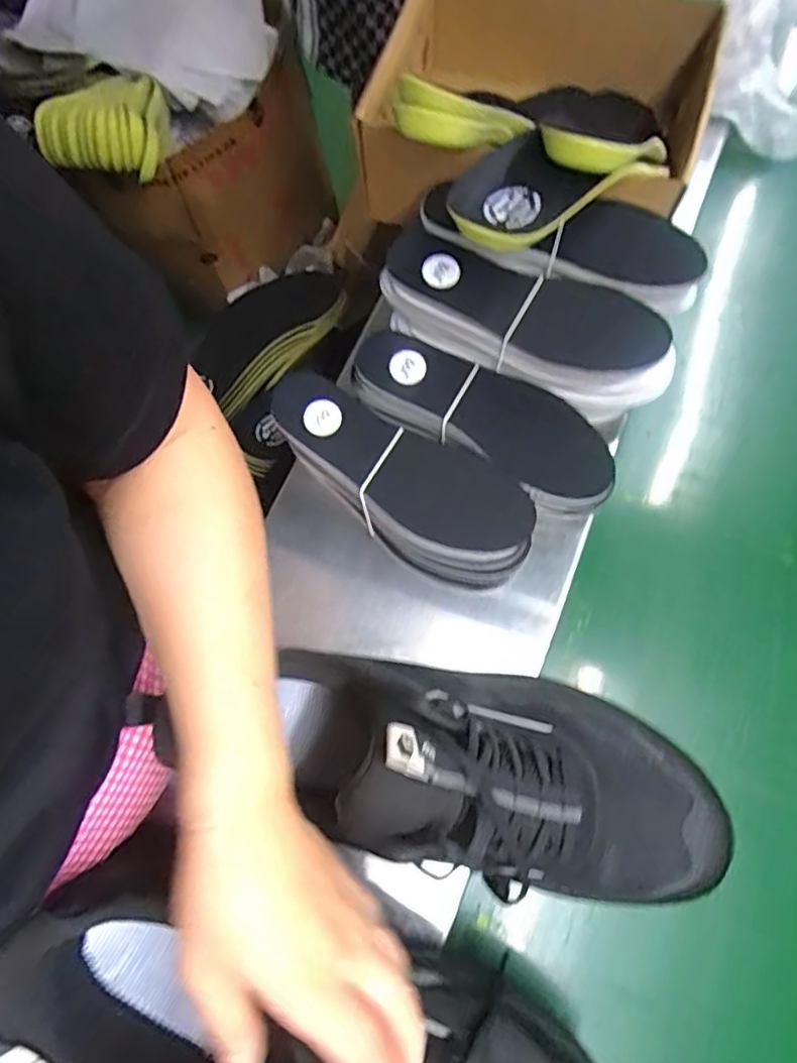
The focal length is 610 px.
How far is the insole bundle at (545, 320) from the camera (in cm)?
45.5
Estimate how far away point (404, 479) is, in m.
0.428
